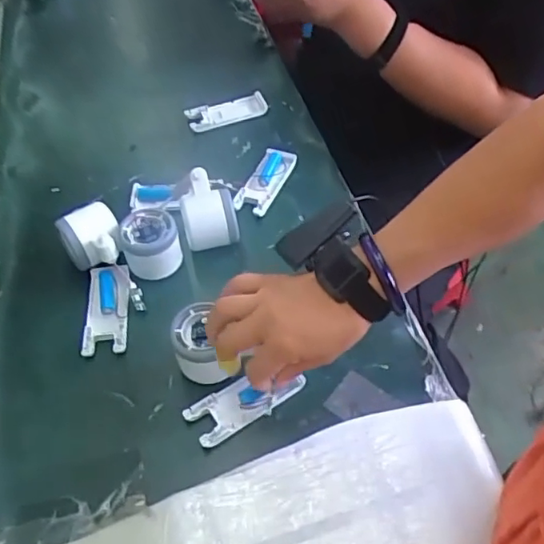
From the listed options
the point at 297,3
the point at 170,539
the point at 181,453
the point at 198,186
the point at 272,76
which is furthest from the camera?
the point at 272,76

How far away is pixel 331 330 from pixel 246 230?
22.0 cm

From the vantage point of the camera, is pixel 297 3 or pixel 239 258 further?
pixel 297 3

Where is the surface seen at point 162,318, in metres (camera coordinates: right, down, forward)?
(-0.110, 0.047, 0.585)

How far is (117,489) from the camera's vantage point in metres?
0.48

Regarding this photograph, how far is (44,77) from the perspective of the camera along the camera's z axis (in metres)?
0.89

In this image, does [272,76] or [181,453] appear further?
[272,76]

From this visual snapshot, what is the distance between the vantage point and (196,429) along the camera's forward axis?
0.50m

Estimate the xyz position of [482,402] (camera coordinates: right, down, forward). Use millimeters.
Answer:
(463, 285, 1280)

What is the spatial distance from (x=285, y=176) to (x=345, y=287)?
281mm

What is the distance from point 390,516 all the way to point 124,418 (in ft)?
0.79

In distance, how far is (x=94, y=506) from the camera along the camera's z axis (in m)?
0.47

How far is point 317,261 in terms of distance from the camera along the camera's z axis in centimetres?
46.5

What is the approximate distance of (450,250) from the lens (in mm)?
423

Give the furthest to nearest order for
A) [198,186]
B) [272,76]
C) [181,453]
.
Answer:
1. [272,76]
2. [198,186]
3. [181,453]

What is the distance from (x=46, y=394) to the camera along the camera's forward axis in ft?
1.74

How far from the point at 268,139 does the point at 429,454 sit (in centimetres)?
43.2

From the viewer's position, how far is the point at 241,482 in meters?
0.46

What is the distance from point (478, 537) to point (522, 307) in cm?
104.1

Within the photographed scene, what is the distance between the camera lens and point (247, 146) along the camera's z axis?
2.383 ft

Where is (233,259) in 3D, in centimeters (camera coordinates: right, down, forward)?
(-4.2, -1.3, 63.0)

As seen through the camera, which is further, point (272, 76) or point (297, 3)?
point (272, 76)

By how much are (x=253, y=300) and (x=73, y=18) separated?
0.77m
